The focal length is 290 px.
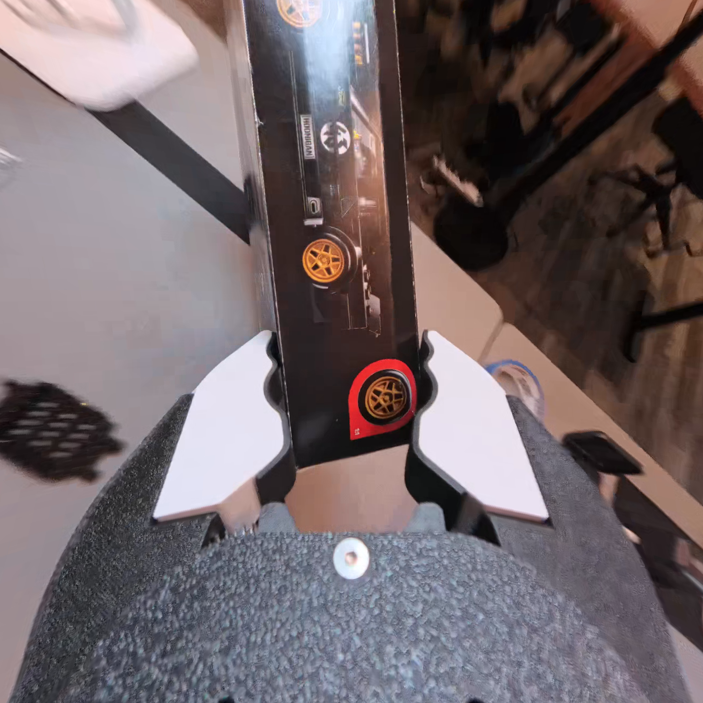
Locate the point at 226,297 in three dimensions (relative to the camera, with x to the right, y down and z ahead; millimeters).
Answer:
(-127, -55, 300)

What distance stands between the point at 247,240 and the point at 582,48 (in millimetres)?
1317

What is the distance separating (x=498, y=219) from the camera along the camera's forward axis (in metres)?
1.414

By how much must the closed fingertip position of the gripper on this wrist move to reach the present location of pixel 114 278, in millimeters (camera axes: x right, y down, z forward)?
(-217, -59, 126)

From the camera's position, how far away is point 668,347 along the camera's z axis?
1.781 meters

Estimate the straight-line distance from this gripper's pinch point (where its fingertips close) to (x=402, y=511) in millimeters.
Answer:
244

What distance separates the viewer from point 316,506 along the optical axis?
27.9cm

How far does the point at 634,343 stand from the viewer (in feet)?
5.335

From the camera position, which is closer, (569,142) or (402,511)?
(402,511)

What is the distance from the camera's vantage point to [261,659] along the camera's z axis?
40 millimetres

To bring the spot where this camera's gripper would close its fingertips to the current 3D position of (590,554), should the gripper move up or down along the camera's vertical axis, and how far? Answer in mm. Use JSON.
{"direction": "down", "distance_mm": 45}

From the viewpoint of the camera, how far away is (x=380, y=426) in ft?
0.385

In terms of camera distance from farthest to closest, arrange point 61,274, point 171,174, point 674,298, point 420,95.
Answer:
point 674,298 > point 420,95 > point 171,174 > point 61,274

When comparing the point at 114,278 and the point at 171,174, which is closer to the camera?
the point at 114,278

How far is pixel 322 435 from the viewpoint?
111 millimetres

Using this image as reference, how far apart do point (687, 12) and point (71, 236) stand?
1.834 m

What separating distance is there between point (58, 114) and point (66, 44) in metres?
0.085

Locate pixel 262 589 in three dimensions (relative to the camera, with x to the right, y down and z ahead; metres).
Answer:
(-0.014, 0.037, 0.046)

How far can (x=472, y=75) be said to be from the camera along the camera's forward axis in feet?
5.826

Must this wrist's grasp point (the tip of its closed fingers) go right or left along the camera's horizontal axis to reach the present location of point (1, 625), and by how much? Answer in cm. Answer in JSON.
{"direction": "left", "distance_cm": 23.3}

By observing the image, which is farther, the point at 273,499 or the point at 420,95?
the point at 420,95

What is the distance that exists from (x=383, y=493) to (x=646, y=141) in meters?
3.655

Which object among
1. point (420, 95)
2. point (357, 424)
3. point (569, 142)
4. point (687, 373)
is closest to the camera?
point (357, 424)

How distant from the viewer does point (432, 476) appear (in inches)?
2.70

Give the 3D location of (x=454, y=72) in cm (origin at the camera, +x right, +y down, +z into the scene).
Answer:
(60.4, -163.6, 172.9)

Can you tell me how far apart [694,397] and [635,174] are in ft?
4.956
